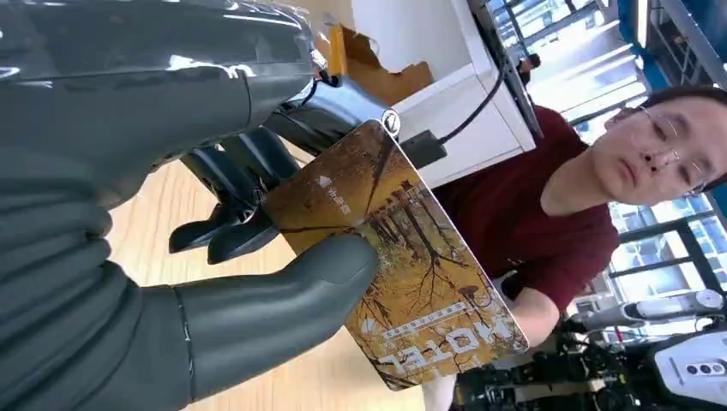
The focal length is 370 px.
Work out how far the spot at column 481, row 153 is from the camera's viewpoint. Round it.
About 53 cm
camera distance: the spot at column 497, row 44 less than the spot at column 495, row 154?
Yes
What's the distance from my viewpoint to the spot at column 515, row 138? Round it.
About 49 cm
